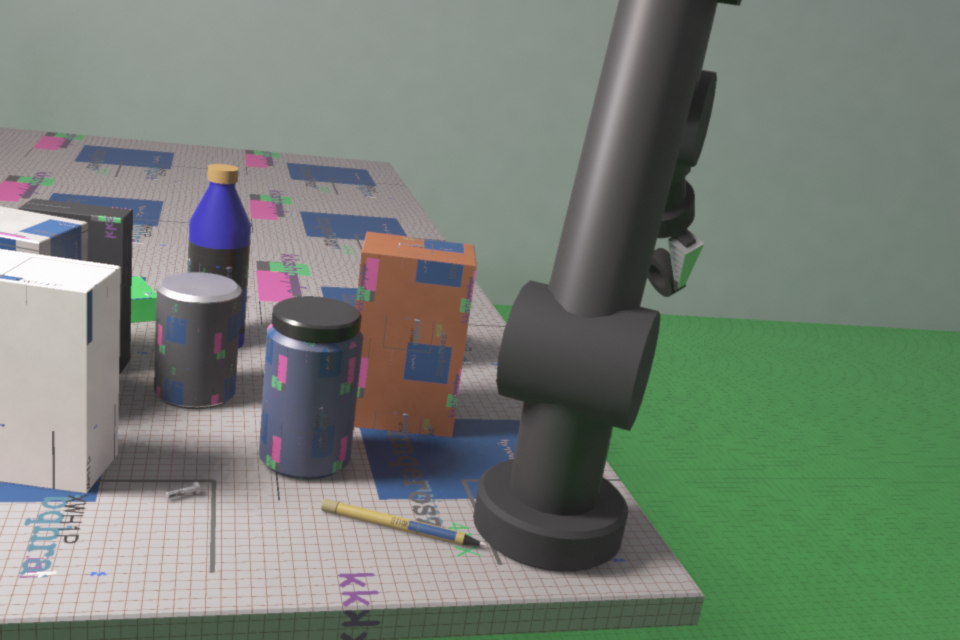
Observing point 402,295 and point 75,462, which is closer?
point 75,462

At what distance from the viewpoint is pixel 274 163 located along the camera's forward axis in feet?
6.26

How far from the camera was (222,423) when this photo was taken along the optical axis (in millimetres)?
862

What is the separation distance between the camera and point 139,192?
1.56m

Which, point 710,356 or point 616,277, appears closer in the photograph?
point 616,277

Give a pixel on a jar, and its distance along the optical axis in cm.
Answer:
[310, 386], 75.6 cm

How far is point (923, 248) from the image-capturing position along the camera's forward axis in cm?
431.2

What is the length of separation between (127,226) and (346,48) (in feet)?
8.92

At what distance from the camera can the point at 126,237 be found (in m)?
0.89

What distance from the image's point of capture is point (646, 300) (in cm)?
409.8

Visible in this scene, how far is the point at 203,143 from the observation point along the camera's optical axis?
3.47m

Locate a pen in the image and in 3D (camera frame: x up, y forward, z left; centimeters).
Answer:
(398, 523), at (-15.6, 73.6, 6.2)

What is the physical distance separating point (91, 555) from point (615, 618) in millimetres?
373

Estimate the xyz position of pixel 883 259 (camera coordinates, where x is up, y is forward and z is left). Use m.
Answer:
(0.270, 4.286, -1.798)

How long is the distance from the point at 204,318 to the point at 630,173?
1.316ft

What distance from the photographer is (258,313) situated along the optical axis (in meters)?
1.13

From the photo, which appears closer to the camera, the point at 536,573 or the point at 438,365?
the point at 536,573

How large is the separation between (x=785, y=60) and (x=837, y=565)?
2.21 meters

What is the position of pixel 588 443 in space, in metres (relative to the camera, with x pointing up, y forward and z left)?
(-0.091, 0.709, -0.080)
